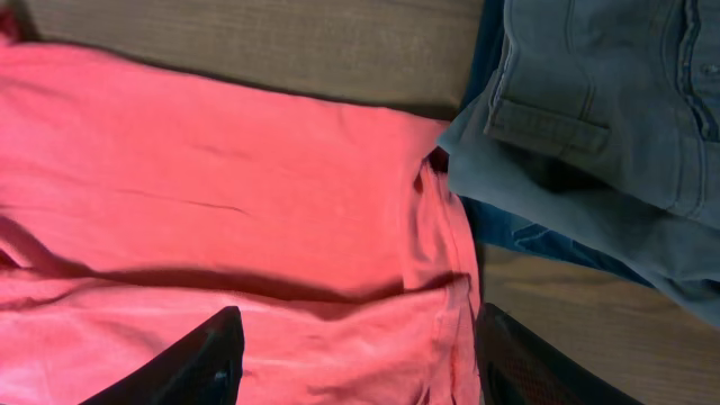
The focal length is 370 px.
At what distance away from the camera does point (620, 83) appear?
0.165 metres

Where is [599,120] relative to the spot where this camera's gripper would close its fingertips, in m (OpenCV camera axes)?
(0.105, -0.069, 0.062)

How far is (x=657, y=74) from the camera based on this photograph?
0.605 ft

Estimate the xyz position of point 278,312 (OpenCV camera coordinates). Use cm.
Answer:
(-6.4, 9.1, 29.8)

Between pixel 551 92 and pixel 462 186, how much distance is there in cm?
6.1

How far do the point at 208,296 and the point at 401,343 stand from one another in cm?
16.5

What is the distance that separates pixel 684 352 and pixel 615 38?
0.726ft

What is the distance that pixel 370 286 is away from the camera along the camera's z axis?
0.943ft

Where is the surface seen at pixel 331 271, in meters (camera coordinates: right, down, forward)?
(-0.020, 0.057, 0.292)

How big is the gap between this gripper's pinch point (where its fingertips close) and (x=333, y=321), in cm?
20.6

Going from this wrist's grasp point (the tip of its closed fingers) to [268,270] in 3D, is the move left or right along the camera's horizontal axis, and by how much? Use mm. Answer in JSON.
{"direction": "left", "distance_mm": 72}

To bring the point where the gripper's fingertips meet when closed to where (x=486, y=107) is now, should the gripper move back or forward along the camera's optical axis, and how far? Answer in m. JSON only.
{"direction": "forward", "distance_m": 0.094}

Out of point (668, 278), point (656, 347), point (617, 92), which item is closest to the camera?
point (617, 92)

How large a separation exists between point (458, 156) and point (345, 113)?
0.121m

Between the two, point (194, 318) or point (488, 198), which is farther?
point (194, 318)

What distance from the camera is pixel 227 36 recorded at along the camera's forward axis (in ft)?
0.993

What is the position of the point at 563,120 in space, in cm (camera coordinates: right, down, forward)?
(9.0, -3.5, 15.8)

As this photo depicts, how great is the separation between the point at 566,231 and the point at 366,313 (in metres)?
0.163

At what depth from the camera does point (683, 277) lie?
0.174m

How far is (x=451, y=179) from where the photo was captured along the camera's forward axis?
200mm

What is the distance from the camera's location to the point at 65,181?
32.8 cm

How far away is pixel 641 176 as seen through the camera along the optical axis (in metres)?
0.160

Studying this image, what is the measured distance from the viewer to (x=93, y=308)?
1.068 ft

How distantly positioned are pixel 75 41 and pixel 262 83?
183mm

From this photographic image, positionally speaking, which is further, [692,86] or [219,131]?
[219,131]

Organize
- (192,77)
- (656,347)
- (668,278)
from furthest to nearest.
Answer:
(192,77)
(656,347)
(668,278)

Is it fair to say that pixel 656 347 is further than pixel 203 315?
No
